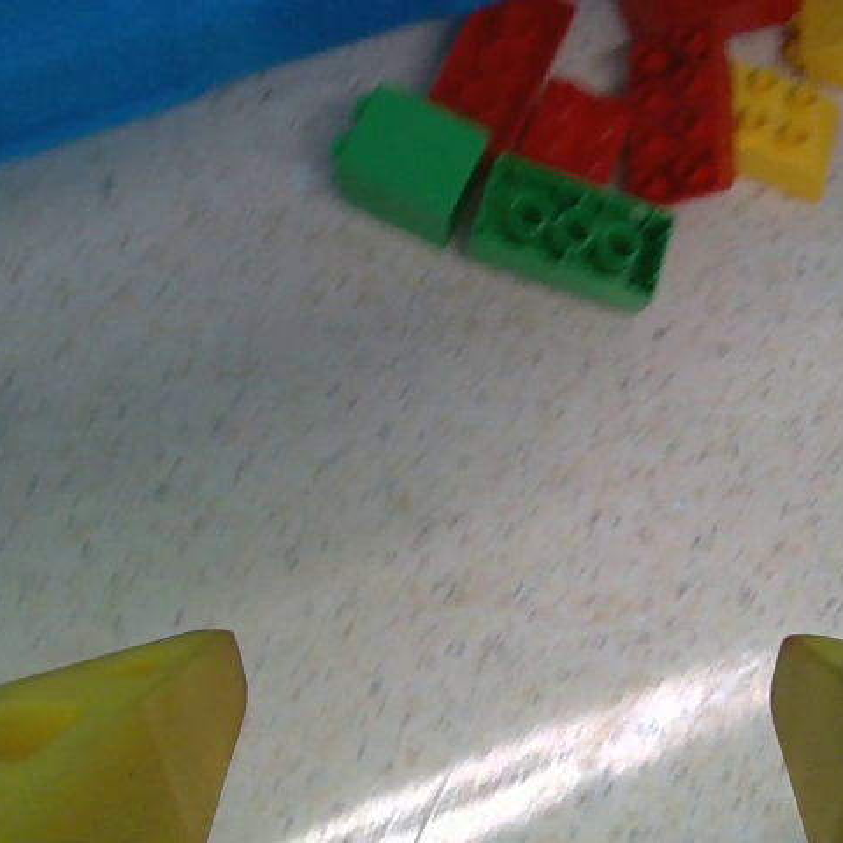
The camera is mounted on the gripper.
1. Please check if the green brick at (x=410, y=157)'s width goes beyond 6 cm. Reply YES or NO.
NO
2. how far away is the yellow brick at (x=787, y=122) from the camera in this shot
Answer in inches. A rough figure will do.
10 in
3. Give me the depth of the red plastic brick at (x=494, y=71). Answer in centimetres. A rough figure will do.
23 cm
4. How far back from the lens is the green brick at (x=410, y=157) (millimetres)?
210 mm
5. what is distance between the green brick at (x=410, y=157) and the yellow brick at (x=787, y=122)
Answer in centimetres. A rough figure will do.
14 cm
